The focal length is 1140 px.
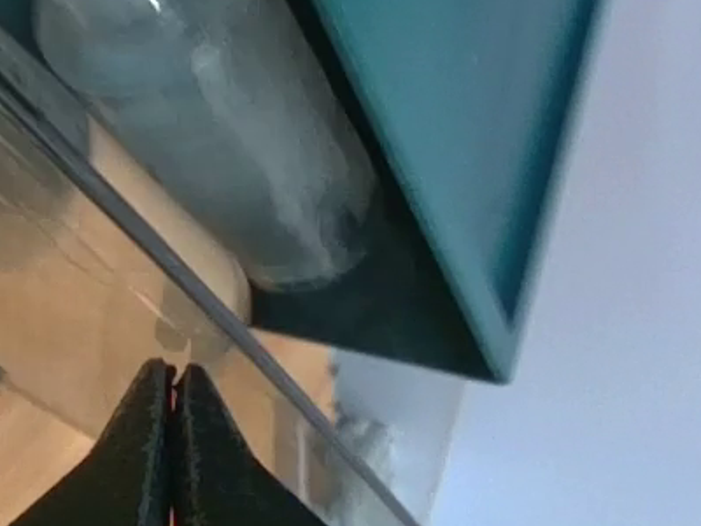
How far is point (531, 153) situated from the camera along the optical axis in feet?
0.86

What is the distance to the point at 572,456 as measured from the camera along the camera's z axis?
27.86 inches

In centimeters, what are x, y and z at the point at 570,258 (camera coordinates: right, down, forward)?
(11.4, -0.3, 63.3)

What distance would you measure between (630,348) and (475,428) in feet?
0.39

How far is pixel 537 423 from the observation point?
0.70m

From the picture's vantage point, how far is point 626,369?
0.66 metres

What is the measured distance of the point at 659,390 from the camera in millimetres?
659

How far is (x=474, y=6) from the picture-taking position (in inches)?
7.98

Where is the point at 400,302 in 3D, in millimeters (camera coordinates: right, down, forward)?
(11, 9, 274)

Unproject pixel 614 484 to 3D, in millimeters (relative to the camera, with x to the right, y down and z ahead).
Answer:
(152, 131, 708)

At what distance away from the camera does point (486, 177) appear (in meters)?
0.23

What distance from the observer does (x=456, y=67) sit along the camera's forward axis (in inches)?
7.68

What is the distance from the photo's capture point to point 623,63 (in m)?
0.56
